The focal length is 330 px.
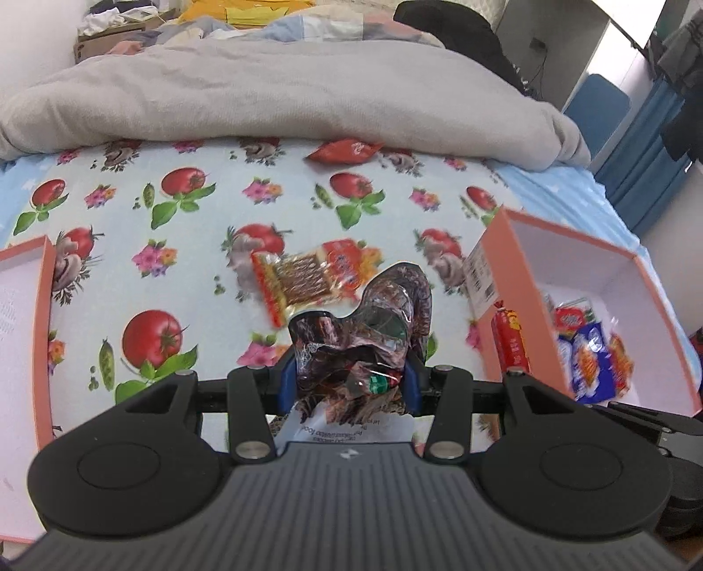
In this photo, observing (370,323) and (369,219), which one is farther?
(369,219)

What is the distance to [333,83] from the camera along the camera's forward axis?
54.6 centimetres

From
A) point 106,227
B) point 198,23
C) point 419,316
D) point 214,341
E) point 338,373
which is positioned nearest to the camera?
point 338,373

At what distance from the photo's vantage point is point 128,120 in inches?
15.87

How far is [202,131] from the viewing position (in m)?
0.461

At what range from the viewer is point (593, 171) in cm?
190.1

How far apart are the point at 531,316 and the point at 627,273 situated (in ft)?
1.141

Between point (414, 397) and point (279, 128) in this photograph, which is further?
point (279, 128)

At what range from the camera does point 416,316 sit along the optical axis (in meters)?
0.156

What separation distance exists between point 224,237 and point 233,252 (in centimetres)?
2.6

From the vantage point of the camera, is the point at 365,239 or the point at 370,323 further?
the point at 365,239

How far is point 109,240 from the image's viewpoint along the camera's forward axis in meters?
0.333

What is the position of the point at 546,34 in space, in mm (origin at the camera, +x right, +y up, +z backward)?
(1254, 1546, -1394)

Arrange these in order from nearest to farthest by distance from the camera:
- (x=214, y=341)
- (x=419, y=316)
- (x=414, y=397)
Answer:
1. (x=414, y=397)
2. (x=419, y=316)
3. (x=214, y=341)

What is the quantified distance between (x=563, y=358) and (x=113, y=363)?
49.4cm

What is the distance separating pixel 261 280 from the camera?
0.348 metres

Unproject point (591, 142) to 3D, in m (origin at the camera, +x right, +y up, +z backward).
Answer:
(1.327, 0.738, -1.346)

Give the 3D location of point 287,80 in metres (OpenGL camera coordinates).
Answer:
(-0.118, 0.361, -0.526)

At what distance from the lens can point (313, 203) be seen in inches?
17.81

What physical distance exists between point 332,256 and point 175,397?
1.085 feet

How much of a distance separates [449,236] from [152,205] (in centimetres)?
43.2

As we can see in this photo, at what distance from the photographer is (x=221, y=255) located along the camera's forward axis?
0.364 meters

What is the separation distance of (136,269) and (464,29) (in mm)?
1199
